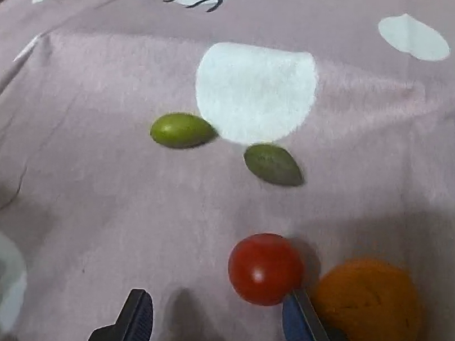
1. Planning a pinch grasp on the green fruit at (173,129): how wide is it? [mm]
About 19 mm across.
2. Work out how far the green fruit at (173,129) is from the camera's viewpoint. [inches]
About 7.0 in.
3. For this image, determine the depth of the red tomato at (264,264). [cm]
Its depth is about 12.7 cm.
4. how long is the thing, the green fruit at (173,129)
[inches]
I'd guess 1.4 in.
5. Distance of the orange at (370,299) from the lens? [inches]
Close to 4.1 in.
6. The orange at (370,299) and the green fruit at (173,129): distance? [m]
Somewhere around 0.127 m.
